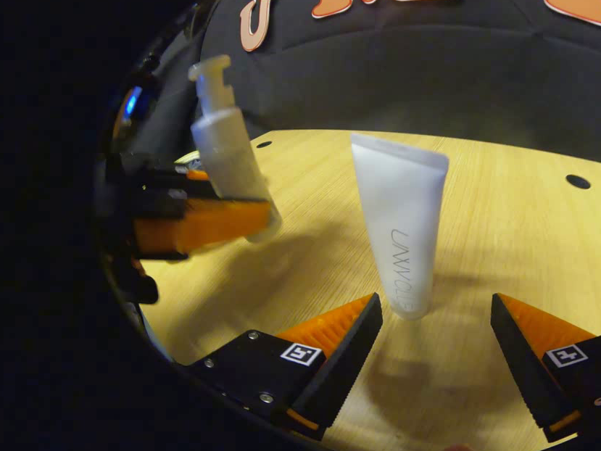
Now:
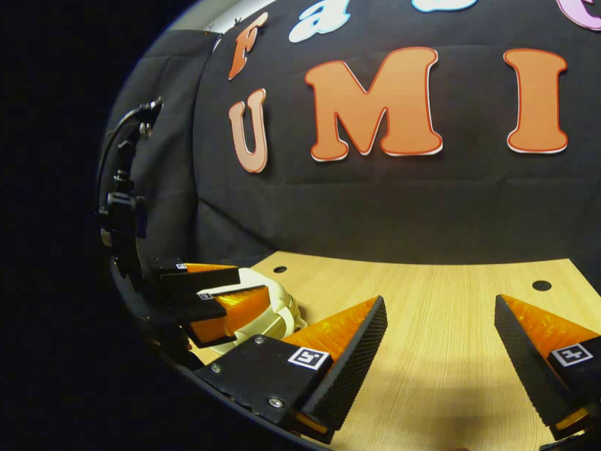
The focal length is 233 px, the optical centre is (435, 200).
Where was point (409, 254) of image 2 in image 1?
[410, 121]
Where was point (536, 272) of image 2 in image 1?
[570, 166]
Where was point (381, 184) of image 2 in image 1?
[385, 33]
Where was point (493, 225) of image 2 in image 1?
[521, 91]
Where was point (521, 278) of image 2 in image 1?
[552, 167]
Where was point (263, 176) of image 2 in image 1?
[261, 50]
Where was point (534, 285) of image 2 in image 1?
[568, 178]
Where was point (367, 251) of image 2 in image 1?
[362, 119]
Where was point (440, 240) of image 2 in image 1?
[451, 103]
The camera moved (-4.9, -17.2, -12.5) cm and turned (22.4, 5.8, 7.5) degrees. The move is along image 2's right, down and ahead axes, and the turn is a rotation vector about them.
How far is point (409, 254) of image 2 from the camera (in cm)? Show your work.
In image 1: (410, 121)
Lens distortion: too large to triangulate
Depth ≈ 68.5 cm
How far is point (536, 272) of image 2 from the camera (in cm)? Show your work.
In image 1: (570, 166)
Lens distortion: too large to triangulate
Depth ≈ 60.5 cm
